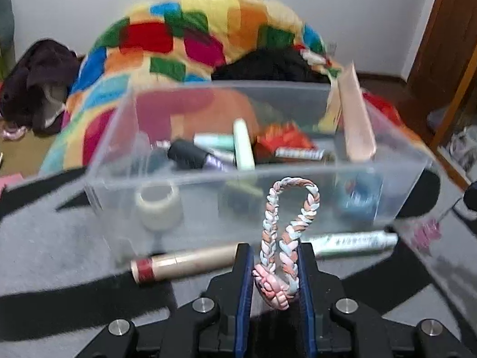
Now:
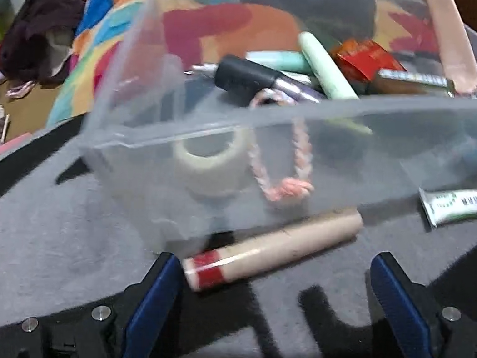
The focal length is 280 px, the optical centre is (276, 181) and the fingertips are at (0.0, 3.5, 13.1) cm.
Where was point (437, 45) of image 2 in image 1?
[343, 123]
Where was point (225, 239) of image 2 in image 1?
[159, 254]
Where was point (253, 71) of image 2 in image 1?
[191, 151]
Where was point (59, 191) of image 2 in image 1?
[57, 216]
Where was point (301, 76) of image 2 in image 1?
[228, 153]
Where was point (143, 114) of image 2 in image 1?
[120, 171]
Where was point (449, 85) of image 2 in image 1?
[324, 157]
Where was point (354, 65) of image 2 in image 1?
[266, 145]
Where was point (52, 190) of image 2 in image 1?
[51, 214]
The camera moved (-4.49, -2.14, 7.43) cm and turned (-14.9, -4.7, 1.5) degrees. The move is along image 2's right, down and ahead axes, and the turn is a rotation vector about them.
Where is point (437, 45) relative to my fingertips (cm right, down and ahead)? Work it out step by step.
Same point in image 1: (343, 123)
Lens distortion: too large to triangulate
Depth by eye ≈ 20.1 cm
Right of the camera ≈ 14.6 cm
Down from the camera ≈ -12.4 cm
Offset = (right, down, depth) − fingertips = (14.6, -12.4, 20.1) − (0.0, 3.5, 13.1) = (14.6, -15.9, 7.0) cm
Would closing now pinch that exact spot? no
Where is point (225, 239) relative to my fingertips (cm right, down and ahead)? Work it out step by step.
Same point in image 1: (159, 254)
Lens distortion: too large to triangulate
Depth by eye ≈ 12.9 cm
Right of the camera = (x − centre x) × depth / focal length = (225 − 276) × 12.9 / 280 = -2.3 cm
Down from the camera = (y − centre y) × depth / focal length = (239 − 181) × 12.9 / 280 = 2.7 cm
Offset = (right, down, depth) − fingertips = (-2.3, 2.7, 12.9) − (0.0, 3.5, 13.1) = (-2.3, -0.8, -0.2) cm
Would closing now pinch that exact spot? maybe
